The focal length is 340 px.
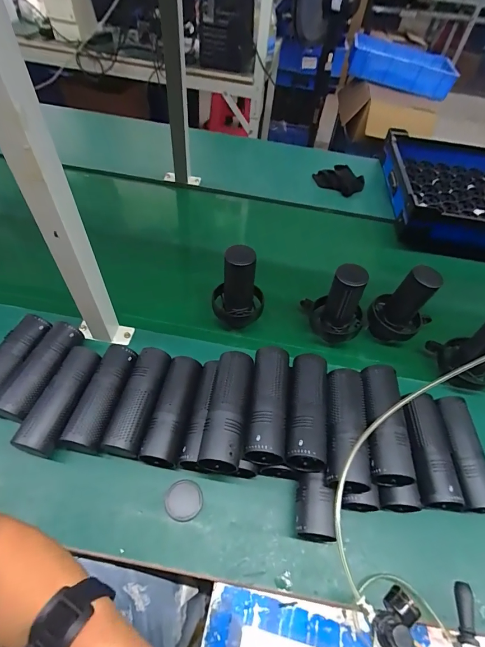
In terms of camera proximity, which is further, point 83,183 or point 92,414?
point 83,183

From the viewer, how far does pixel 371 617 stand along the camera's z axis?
340 millimetres

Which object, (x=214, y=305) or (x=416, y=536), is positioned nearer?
(x=416, y=536)

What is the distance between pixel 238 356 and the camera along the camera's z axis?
51.3cm

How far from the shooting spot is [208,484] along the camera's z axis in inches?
19.35

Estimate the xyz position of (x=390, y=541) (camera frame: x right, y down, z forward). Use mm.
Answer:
(209, 308, 476)

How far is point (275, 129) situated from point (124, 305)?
2083mm

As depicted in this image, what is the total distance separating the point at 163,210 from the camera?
3.488ft

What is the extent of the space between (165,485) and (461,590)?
0.375 metres

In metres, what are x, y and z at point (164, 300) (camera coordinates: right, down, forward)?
(-0.183, -0.053, 0.795)

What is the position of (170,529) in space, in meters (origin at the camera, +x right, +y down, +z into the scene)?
(-0.097, 0.276, 0.453)

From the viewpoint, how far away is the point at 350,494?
1.487ft

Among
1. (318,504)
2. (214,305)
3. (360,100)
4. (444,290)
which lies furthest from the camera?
(360,100)

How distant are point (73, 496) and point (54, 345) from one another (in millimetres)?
233

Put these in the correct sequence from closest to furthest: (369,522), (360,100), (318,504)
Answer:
1. (318,504)
2. (369,522)
3. (360,100)

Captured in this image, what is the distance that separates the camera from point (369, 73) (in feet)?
7.106

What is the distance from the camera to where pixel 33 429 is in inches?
18.39

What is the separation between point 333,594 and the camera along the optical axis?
1.422 feet

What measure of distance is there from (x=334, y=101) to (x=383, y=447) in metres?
2.512

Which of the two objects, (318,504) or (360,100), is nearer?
(318,504)

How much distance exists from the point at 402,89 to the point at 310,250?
5.138 ft

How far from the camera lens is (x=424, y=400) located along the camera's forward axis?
542 millimetres

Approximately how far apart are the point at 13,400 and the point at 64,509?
0.173 m
